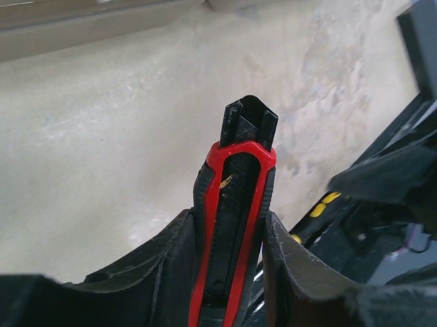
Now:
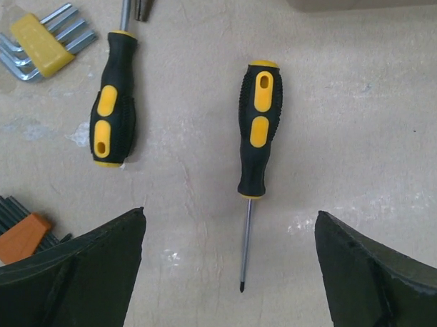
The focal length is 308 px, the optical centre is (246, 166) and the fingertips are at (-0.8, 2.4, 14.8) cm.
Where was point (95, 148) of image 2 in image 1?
out of view
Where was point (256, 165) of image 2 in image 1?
out of view
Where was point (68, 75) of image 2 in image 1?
out of view
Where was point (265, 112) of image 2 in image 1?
out of view
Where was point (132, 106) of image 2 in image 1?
out of view
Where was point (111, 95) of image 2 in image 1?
out of view
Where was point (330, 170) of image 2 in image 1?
[45, 195]
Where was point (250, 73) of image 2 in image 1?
out of view
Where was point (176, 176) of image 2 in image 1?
out of view
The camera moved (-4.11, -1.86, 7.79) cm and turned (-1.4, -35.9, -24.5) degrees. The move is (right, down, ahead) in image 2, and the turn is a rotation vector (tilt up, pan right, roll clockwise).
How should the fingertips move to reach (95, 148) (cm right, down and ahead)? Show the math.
Match in image 1: out of view, so can't triangulate
Depth by eye: about 18.6 cm
Right of the camera = (x - centre x) * depth / focal length = (95 - 246) * 18.6 / 308 = -9.1 cm
Down from the camera = (y - centre y) * depth / focal length = (148 - 166) * 18.6 / 308 = -1.1 cm
From the fingertips = (right, down, depth) - fingertips = (-9.1, -1.1, 18.6) - (-0.8, 2.4, 14.8) = (-8.3, -3.5, 3.8) cm
If I closed now, would that point be between the fingertips? no
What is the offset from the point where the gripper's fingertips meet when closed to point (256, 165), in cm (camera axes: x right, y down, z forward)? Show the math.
Match in image 1: out of view, so can't triangulate
Depth by eye: about 18.9 cm
Right of the camera = (x - centre x) * depth / focal length = (256 - 246) * 18.9 / 308 = 0.6 cm
Down from the camera = (y - centre y) * depth / focal length = (165 - 166) * 18.9 / 308 = -0.1 cm
From the fingertips = (right, down, depth) - fingertips = (0.6, -0.1, 18.9) - (-0.8, 2.4, 14.8) = (1.4, -2.5, 4.1) cm
If I closed now, would that point be between the fingertips? no
